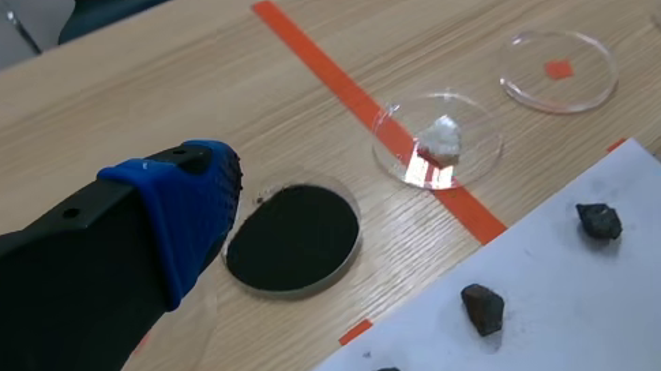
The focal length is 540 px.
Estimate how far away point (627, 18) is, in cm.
45.8
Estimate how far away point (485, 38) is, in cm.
44.9
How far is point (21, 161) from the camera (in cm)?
38.8
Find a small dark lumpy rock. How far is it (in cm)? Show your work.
Pixel: (483, 304)
Edges: (476, 283), (495, 332)
Apparent size = √((495 − 476)² + (332 − 283)²) = 53 px
True size ≈ 2.7 cm
Distance = focal length × true size ÷ apparent size = 540 × 2.7 ÷ 53 = 27.5 cm
